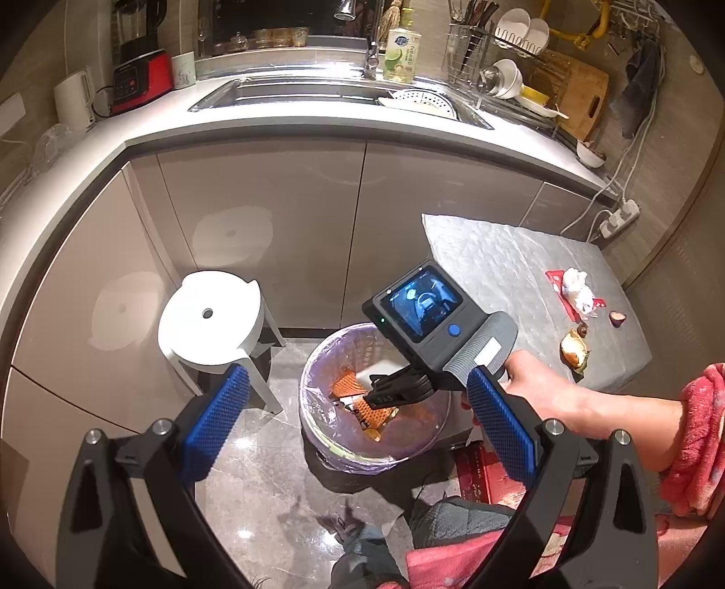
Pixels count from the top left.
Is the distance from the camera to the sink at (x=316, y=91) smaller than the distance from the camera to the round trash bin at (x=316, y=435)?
no

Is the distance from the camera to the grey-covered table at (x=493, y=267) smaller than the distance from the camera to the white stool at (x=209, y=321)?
yes

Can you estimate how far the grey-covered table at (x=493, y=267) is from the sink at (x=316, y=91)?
about 78.9 centimetres

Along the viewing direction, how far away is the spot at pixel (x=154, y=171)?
about 45.3 centimetres

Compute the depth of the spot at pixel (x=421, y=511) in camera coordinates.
about 75.5 centimetres

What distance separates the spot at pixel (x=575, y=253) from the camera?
about 54.1 centimetres

